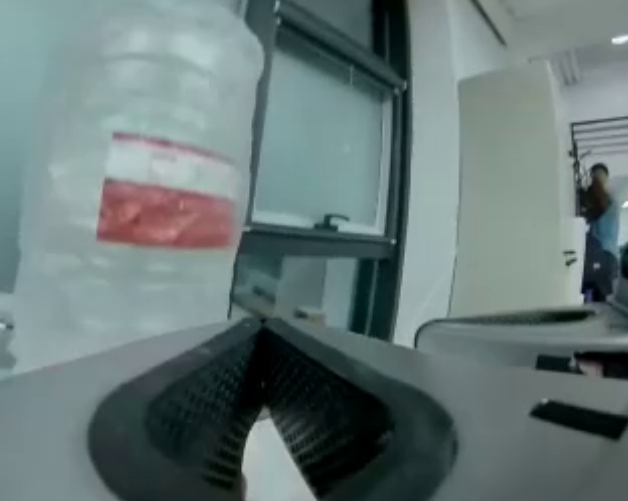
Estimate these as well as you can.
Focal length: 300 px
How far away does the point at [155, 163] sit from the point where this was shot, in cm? 22.7 cm
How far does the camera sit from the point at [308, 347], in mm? 94 mm
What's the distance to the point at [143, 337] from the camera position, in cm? 25.6 cm
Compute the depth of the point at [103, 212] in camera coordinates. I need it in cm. 21.1 cm
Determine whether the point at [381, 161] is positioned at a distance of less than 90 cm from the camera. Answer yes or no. no
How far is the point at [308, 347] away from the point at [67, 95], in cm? 28.0 cm
